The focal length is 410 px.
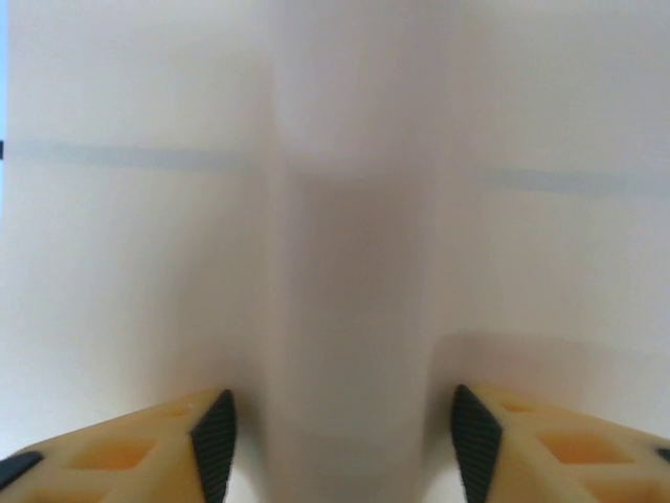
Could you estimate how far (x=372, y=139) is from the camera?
0.272 ft

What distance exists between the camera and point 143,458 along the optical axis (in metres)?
0.065

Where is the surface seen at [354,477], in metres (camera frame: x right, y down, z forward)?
(0.004, 0.048, 0.090)

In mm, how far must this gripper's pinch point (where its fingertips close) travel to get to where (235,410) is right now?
25

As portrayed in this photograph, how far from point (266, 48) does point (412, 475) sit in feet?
0.315

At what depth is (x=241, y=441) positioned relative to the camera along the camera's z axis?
0.307ft

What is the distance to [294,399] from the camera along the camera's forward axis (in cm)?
8.9

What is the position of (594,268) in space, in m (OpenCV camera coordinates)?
(0.054, 0.003, 0.086)

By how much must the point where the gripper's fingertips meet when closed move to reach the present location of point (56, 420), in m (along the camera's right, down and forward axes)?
(-0.068, 0.004, 0.003)

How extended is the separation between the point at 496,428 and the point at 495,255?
3.4cm

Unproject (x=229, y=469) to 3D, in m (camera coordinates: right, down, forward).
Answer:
(-0.023, 0.047, 0.091)

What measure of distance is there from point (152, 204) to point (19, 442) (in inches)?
2.65

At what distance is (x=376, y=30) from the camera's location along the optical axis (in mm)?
79

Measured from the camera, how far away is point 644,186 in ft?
0.271

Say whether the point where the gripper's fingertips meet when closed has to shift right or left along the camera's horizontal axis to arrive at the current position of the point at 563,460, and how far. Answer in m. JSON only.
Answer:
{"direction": "right", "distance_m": 0.037}

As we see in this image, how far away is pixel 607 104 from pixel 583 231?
0.025 m

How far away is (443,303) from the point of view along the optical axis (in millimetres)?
88

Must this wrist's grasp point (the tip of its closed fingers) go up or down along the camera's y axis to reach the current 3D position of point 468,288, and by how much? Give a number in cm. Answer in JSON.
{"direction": "up", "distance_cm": 2.7}

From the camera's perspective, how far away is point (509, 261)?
0.283 feet

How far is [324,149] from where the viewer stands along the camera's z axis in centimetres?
8.3
